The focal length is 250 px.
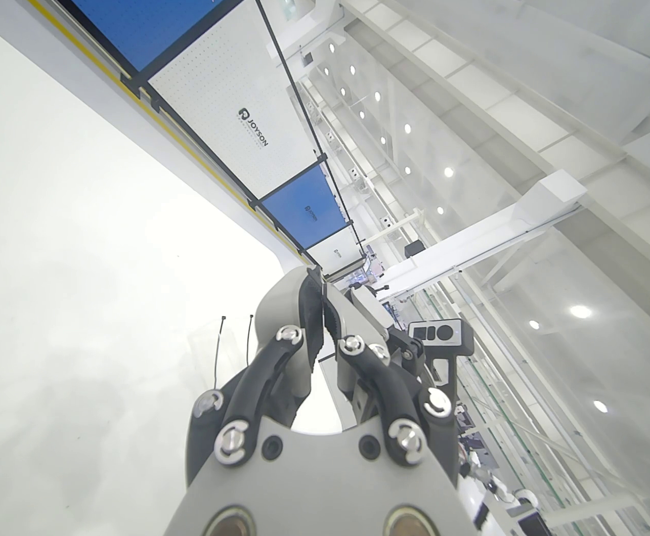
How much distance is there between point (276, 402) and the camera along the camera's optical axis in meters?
0.079

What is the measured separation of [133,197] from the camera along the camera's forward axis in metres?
0.335

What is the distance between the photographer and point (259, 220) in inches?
114.96

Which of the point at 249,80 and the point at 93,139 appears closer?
the point at 93,139

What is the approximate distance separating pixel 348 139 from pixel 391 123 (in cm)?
111.4

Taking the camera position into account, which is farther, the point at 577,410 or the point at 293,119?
the point at 577,410

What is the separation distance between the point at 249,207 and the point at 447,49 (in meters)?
3.876

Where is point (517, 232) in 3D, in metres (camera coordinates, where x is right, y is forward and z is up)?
(2.300, 2.800, 0.417)

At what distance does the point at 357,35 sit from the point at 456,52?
8.548 feet

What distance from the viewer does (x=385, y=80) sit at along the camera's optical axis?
4.734 meters

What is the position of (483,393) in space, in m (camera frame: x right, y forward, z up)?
(3.283, 4.606, -2.594)

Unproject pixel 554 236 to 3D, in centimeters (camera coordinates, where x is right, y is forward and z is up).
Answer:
(297.3, 300.8, 41.5)

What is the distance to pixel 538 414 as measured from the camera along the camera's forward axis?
3929 millimetres

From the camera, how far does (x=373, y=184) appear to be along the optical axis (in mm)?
5610

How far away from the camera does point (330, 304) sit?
113 millimetres

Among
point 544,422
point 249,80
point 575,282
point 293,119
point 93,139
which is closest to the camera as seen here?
point 93,139

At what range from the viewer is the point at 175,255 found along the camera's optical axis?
0.353 m

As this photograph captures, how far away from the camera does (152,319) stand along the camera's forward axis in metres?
0.259

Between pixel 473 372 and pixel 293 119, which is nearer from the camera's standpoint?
pixel 293 119

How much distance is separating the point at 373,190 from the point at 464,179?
1.936 metres

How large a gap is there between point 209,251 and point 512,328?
17.246ft

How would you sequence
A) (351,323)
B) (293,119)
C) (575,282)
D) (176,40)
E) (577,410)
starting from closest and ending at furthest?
(351,323)
(176,40)
(293,119)
(575,282)
(577,410)

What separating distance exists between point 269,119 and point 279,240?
4.912 feet
